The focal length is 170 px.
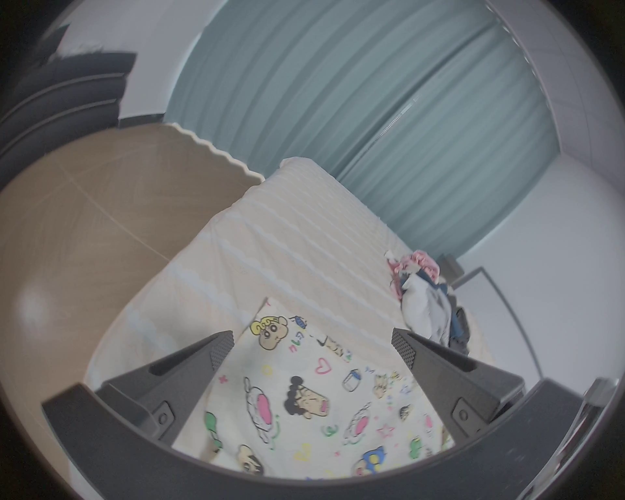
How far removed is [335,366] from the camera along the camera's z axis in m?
0.200

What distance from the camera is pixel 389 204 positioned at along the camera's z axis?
1.371 meters

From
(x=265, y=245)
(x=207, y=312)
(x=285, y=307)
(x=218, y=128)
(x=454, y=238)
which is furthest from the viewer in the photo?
(x=454, y=238)

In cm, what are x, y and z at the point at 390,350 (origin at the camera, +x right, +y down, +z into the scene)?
(16.0, 20.6, 29.9)

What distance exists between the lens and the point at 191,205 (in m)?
0.721

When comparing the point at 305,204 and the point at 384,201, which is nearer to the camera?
the point at 305,204

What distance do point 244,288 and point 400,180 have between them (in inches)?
56.84

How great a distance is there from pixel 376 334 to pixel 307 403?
8.18 inches

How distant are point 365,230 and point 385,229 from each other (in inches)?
16.88

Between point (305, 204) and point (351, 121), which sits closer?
point (305, 204)

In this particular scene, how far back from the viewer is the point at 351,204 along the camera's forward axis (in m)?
0.855

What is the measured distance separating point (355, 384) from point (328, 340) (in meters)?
0.076

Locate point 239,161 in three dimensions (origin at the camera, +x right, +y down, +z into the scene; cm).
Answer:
(-60.9, -74.1, 125.2)

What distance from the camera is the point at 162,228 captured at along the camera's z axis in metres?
0.555

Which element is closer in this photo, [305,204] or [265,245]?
[265,245]

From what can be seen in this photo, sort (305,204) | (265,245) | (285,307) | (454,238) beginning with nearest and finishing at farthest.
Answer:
(285,307) → (265,245) → (305,204) → (454,238)

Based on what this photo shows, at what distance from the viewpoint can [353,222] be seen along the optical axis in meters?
0.664

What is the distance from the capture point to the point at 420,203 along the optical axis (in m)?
1.332

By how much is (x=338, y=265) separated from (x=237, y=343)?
0.915ft

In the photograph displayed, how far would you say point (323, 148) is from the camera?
116.2 cm

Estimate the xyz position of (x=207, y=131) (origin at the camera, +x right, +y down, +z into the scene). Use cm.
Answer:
(-87.4, -99.0, 108.7)

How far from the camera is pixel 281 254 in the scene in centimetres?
29.2

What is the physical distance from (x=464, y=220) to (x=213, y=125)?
2.494 m
